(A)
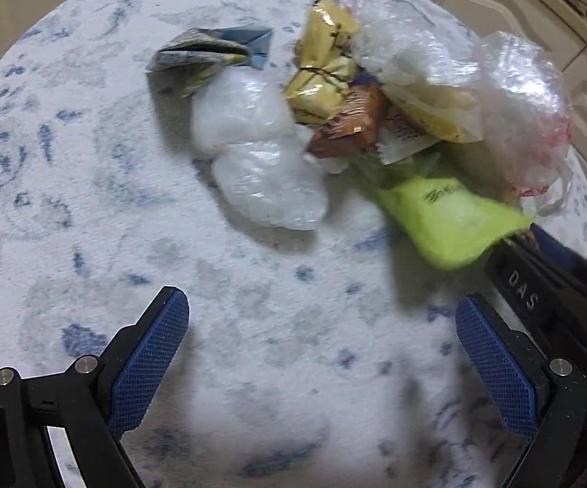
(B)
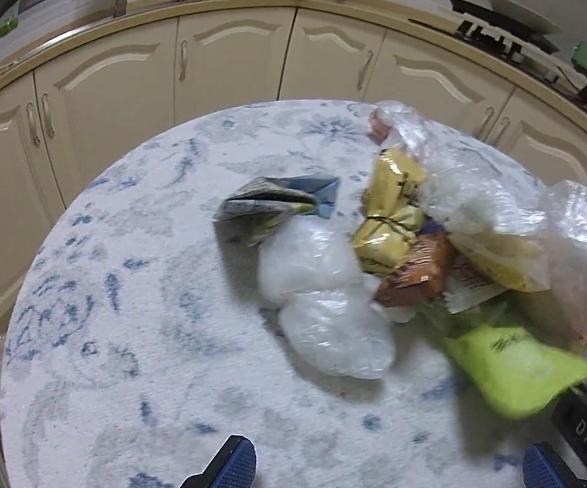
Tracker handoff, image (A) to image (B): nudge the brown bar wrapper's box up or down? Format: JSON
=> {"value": "down"}
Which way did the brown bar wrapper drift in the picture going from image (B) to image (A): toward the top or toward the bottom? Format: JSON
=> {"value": "toward the top"}
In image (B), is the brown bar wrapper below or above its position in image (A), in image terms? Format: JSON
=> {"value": "below"}
